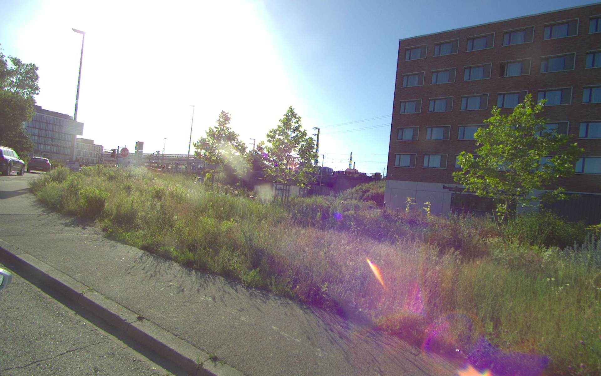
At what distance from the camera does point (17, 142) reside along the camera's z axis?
60955 mm

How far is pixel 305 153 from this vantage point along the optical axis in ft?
52.7

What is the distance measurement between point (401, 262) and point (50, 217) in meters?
8.33

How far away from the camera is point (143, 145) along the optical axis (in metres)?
43.2

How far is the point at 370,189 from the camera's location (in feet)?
161

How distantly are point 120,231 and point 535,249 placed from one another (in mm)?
10737

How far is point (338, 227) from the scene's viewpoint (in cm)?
925

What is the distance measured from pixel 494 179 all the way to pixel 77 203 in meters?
13.1

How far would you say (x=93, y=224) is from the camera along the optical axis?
779 cm

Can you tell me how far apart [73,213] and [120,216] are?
145 centimetres

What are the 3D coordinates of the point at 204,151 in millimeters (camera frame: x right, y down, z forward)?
(-7795, -3444, 24783)

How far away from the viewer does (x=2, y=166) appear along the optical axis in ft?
63.9

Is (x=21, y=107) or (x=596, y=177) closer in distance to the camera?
(x=596, y=177)

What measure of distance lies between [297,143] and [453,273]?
1222 cm

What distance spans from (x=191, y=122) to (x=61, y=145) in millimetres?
46607

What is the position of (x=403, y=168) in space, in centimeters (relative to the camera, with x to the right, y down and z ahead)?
(1172, -316, 3575)

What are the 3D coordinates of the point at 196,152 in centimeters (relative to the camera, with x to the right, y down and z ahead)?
(-851, -339, 2487)

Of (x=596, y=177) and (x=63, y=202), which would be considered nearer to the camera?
(x=63, y=202)

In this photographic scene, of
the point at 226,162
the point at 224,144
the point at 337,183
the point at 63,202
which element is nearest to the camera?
the point at 63,202

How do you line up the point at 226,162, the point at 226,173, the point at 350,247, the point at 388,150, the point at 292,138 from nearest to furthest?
the point at 350,247 < the point at 292,138 < the point at 226,162 < the point at 388,150 < the point at 226,173

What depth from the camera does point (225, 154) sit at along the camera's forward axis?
24.9 meters

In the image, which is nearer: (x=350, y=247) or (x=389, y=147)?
(x=350, y=247)

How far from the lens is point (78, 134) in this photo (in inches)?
724
